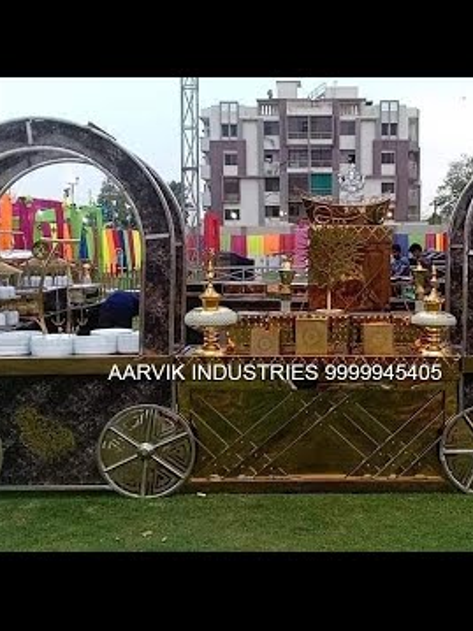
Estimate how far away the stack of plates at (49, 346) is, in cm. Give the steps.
Endpoints: (30, 345), (73, 346)
Real size: about 26.2 cm
Size in pixels = sqrt((73 - 30)^2 + (346 - 345)^2) = 43 px
Focal length: about 790 px
Depth = focal length * real size / size in pixels = 790 * 26.2 / 43 = 481.3 cm
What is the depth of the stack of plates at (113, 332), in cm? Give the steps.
Endpoints: (90, 332), (136, 332)
Real size: about 28.2 cm
Size in pixels = 136 - 90 = 46 px
Depth = focal length * real size / size in pixels = 790 * 28.2 / 46 = 484.3 cm
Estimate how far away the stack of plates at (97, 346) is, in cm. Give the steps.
Endpoints: (73, 344), (116, 344)
Real size: about 25.8 cm
Size in pixels = 116 - 73 = 43 px
Depth = focal length * real size / size in pixels = 790 * 25.8 / 43 = 474.0 cm
